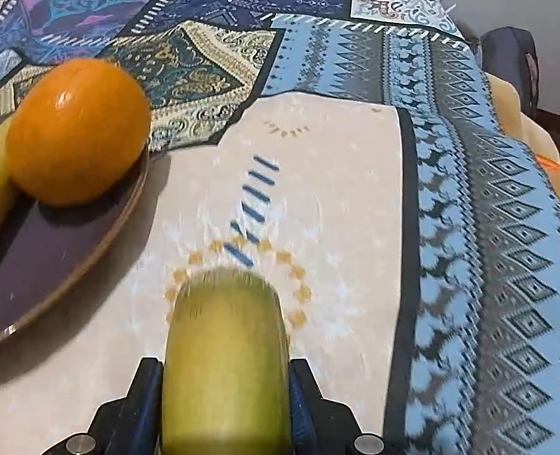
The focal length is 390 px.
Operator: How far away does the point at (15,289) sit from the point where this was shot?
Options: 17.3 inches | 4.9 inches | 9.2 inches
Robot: 4.9 inches
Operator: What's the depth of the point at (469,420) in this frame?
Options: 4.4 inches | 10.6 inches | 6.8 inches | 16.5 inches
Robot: 4.4 inches
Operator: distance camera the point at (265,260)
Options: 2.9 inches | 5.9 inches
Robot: 5.9 inches
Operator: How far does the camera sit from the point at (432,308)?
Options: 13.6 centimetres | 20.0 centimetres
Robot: 13.6 centimetres
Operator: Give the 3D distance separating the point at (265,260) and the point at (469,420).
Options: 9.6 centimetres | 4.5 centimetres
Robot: 9.6 centimetres
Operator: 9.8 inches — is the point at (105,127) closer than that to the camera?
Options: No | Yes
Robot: Yes
